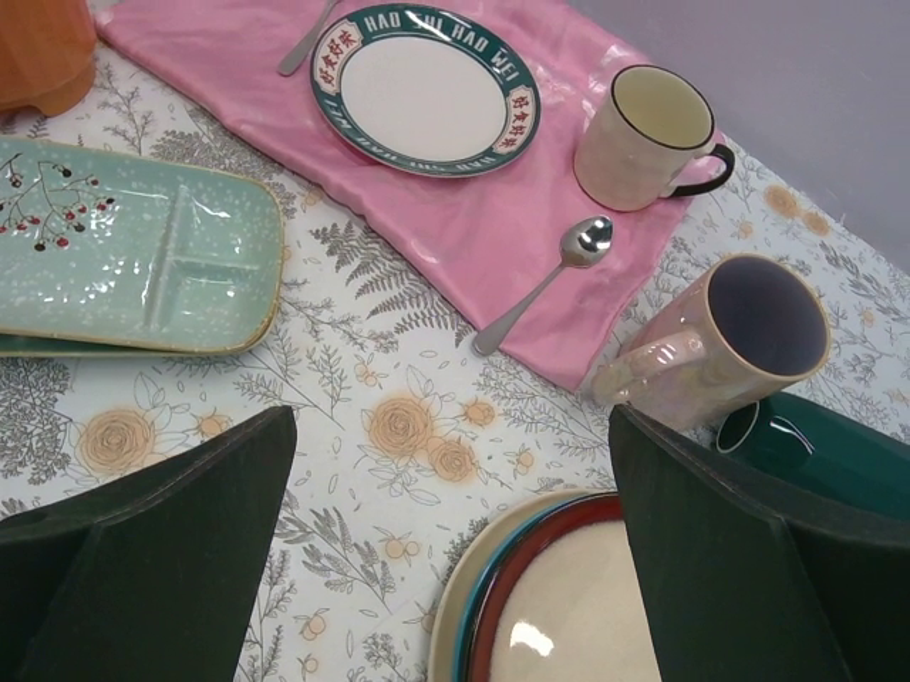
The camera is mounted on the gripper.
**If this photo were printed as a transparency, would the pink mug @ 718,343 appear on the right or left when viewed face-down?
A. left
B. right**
A.

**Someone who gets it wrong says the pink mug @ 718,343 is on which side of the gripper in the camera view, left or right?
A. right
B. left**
B.

